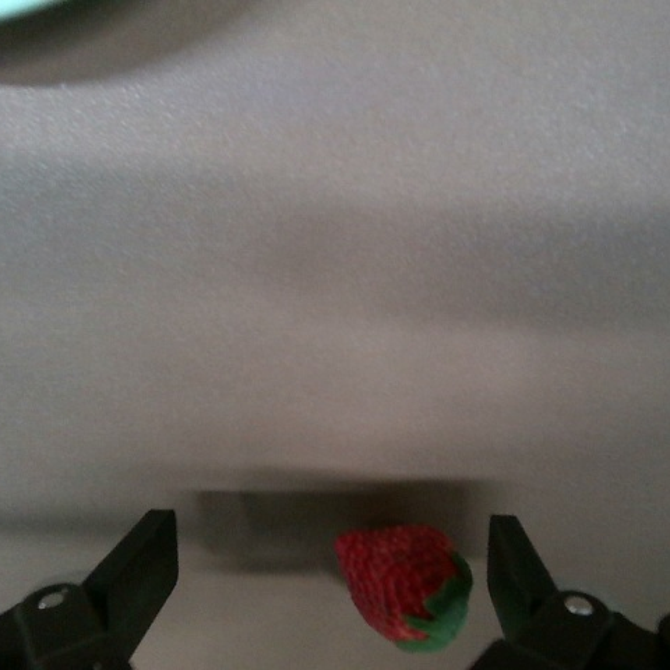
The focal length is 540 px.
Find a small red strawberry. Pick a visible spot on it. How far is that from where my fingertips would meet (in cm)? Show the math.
Where the fingertips would meet: pixel (333, 545), depth ≈ 16.4 cm
Small red strawberry: pixel (408, 578), depth ≈ 13.4 cm
Ahead = object depth - fingertip depth = 13.4 - 16.4 = -3.0 cm
Right of the fingertips ≈ 2.1 cm
Down from the fingertips ≈ -0.3 cm
Total distance = √(ahead² + right² + down²) = √((-3.0)² + 2.1² + (-0.3)²) = 3.7 cm
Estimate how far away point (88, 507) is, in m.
0.154
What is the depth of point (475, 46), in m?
0.125
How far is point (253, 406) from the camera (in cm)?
14.7
